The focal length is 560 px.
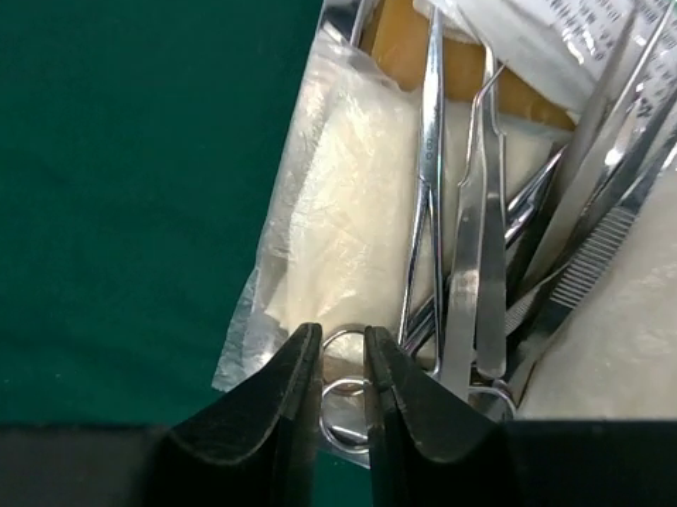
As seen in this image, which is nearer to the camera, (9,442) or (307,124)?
(9,442)

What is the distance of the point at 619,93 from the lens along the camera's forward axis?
16.4cm

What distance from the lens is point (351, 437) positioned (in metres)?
0.21

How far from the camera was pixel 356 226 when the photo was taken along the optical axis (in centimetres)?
18.7

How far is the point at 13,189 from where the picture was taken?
22.4cm

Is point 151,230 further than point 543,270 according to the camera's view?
Yes

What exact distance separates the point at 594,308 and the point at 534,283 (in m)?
0.02

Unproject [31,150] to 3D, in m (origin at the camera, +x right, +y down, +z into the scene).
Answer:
(-0.122, -0.041, 0.220)

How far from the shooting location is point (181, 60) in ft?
0.67

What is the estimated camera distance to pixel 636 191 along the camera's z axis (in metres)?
0.17

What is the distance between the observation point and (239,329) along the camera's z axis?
204mm

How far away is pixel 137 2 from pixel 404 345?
158 mm

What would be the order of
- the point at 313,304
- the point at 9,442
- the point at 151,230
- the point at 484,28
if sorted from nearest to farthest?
the point at 9,442
the point at 484,28
the point at 313,304
the point at 151,230

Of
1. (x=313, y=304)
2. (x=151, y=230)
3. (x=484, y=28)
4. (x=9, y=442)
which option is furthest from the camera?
(x=151, y=230)

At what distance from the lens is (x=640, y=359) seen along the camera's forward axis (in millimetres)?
167

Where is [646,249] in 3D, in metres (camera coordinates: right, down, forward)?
(0.094, -0.001, 0.168)

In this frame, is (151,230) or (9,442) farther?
(151,230)

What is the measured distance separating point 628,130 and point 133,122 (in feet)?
0.56

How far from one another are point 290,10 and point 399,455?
0.561 feet

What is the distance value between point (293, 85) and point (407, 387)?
0.14 meters

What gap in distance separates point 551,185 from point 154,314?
0.16 m

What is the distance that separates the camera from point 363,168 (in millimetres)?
180

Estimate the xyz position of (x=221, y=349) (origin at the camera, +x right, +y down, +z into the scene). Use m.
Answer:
(-0.047, 0.039, 0.223)
